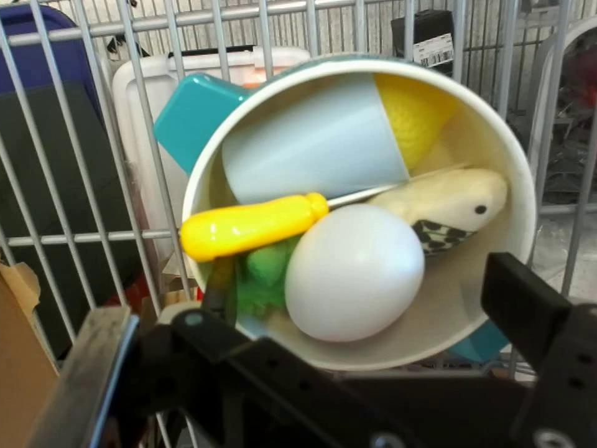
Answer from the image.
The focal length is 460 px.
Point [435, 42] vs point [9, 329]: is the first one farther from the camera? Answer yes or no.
yes

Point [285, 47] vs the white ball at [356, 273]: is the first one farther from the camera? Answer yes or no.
yes

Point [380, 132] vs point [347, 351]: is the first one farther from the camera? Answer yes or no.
no

